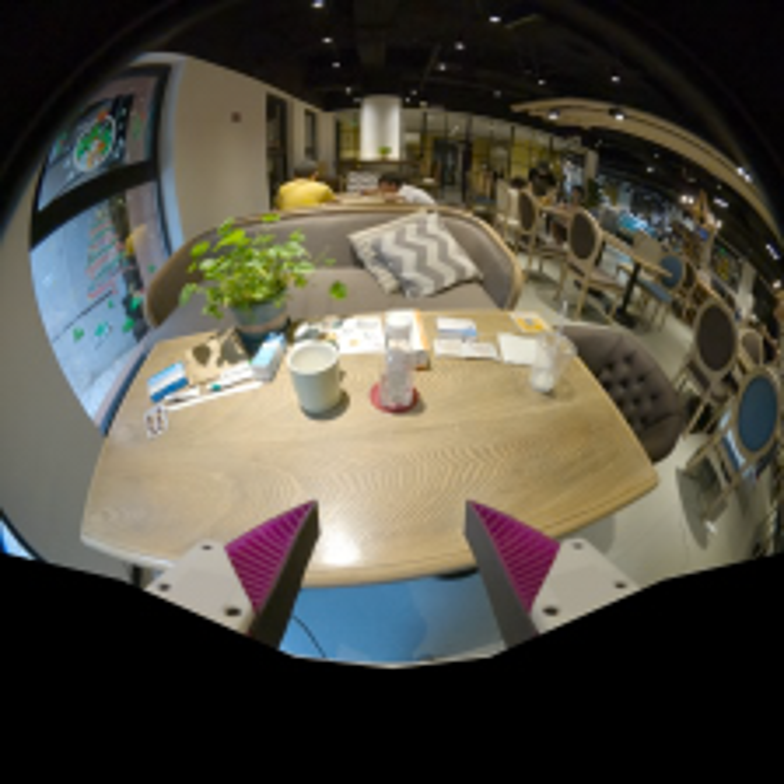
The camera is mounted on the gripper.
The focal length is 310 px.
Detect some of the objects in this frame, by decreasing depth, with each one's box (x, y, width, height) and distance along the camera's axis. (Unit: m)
gray sofa: [144, 206, 381, 134], 1.400 m
gray chevron pillow: [371, 214, 112, 84], 1.311 m
gray tufted chair: [564, 326, 118, 136], 0.867 m
white paper card: [336, 318, 49, 36], 0.713 m
blue and white box: [438, 318, 38, 22], 0.706 m
white paper card: [497, 332, 39, 32], 0.687 m
white paper card: [434, 340, 28, 17], 0.677 m
white paper card: [462, 343, 35, 17], 0.674 m
blue and white box: [252, 332, 35, 50], 0.576 m
green potted plant: [178, 220, 137, 120], 0.547 m
blue and white box: [147, 360, 42, 42], 0.543 m
white ceramic mug: [287, 340, 53, 73], 0.535 m
clear plastic cup: [528, 332, 50, 60], 0.519 m
clear plastic bottle: [382, 315, 31, 95], 0.479 m

